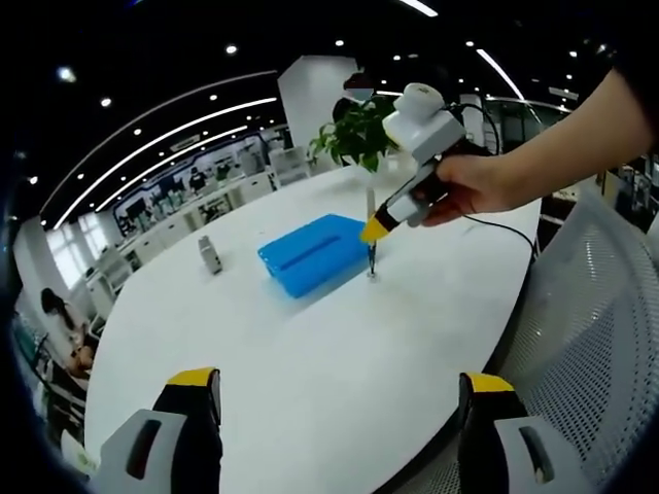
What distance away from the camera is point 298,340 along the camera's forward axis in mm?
253

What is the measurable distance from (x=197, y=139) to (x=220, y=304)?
17.735 feet

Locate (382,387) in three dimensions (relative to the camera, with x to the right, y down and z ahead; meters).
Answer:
(0.038, 0.113, 0.182)

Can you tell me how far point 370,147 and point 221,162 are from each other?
4994 mm

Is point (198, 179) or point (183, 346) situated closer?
point (183, 346)

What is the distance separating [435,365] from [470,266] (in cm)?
17.8

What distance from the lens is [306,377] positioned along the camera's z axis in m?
0.21

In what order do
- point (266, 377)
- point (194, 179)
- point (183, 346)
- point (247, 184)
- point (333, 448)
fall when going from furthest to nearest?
point (194, 179) > point (247, 184) > point (183, 346) > point (266, 377) > point (333, 448)

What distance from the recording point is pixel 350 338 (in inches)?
9.45

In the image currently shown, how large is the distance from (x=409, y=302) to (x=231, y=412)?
253 mm

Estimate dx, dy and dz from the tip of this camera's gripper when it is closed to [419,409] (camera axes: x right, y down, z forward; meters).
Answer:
(0.065, 0.066, 0.039)

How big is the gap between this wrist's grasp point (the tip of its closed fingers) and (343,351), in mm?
116

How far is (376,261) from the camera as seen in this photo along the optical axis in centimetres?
35.3

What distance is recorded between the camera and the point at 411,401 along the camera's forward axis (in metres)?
0.16

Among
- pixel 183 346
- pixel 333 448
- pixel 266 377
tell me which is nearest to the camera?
pixel 333 448

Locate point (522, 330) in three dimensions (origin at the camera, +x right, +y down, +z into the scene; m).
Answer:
(0.219, 0.076, 0.189)

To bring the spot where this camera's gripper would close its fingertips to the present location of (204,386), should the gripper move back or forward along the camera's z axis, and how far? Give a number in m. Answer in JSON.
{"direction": "back", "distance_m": 0.045}

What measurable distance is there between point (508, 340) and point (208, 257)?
558 millimetres

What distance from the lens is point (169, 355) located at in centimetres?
25.6

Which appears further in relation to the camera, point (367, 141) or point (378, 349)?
point (367, 141)

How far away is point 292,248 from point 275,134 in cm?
538.2

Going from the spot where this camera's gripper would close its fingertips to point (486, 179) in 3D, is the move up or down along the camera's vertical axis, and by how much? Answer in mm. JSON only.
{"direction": "up", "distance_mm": 142}

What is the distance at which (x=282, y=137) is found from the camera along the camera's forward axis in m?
4.54

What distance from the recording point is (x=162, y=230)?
1.86 metres

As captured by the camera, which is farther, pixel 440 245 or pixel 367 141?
pixel 367 141

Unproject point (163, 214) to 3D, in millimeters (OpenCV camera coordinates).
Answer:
(-4246, -1275, 3745)

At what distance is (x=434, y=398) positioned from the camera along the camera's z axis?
0.16m
